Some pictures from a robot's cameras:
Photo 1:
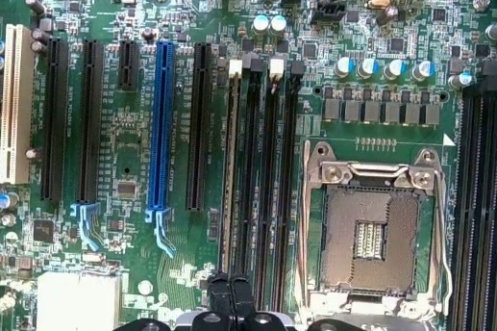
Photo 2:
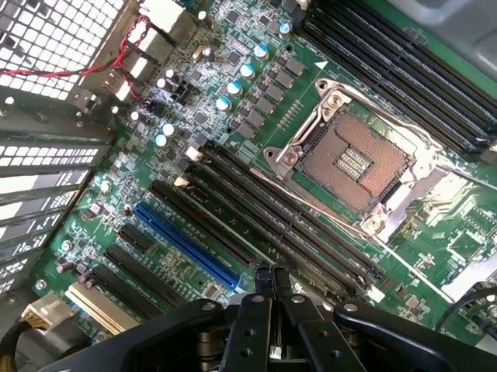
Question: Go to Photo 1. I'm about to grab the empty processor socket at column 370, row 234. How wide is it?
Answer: About 4.8 centimeters.

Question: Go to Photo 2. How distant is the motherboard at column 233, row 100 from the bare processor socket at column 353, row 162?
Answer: About 9.0 centimeters.

